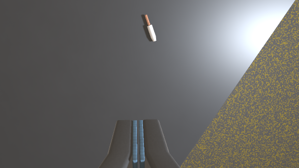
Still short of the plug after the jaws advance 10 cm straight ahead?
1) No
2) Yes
2
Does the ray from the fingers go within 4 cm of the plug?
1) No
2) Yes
2
